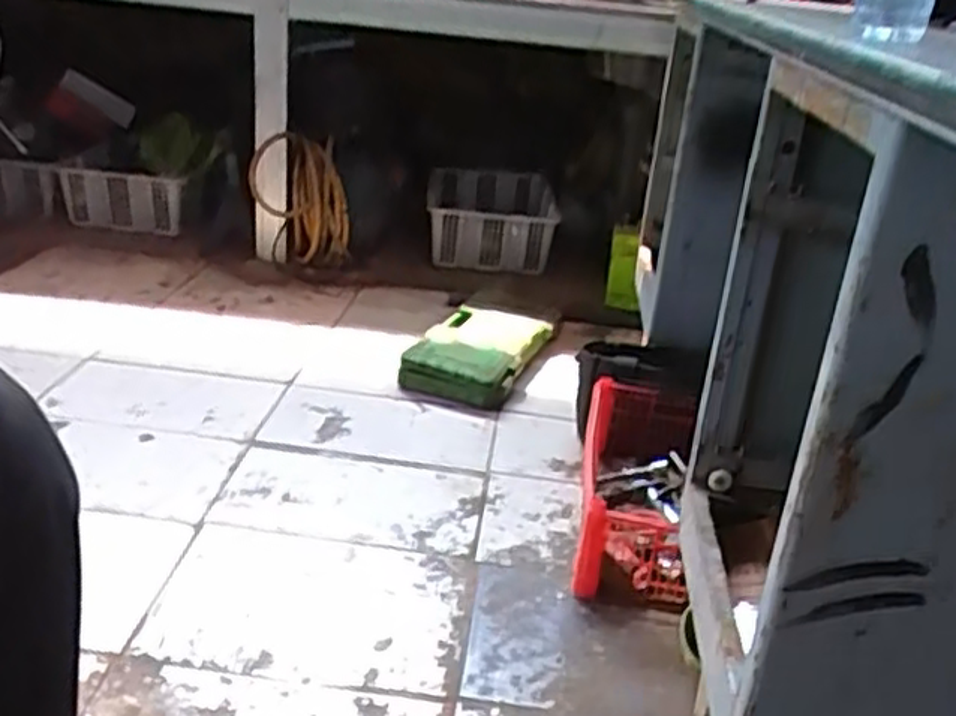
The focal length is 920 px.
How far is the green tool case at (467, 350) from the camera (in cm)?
186.3
